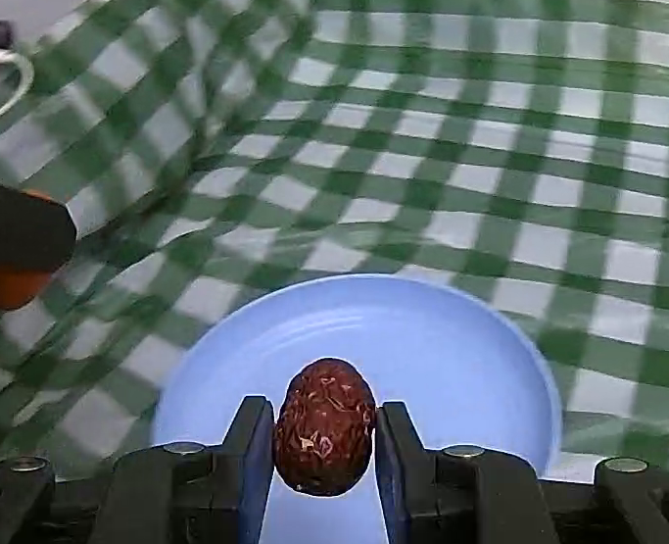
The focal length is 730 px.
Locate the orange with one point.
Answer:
[1, 282]

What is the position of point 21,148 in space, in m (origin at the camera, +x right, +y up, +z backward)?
(-0.198, 0.077, -0.428)

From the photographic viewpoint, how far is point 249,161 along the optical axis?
0.57 meters

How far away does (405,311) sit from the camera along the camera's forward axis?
0.42 metres

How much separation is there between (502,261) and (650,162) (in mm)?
159

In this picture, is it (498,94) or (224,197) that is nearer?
(224,197)

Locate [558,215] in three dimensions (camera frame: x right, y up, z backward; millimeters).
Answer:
(154, 38, -486)

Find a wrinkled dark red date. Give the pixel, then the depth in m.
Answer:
(322, 423), 0.132 m

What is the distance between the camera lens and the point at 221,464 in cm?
10.3

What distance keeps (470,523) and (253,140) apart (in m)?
0.53

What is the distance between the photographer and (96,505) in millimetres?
88

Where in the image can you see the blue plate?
(411, 321)

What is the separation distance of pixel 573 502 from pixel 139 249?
0.44 meters

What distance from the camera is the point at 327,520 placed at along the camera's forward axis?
33.6cm

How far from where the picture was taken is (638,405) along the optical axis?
0.36 meters

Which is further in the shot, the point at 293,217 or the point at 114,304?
the point at 293,217

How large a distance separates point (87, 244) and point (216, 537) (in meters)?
0.41

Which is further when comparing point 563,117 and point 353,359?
point 563,117

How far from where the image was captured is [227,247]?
1.609ft

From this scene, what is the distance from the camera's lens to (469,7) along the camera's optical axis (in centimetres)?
61.4
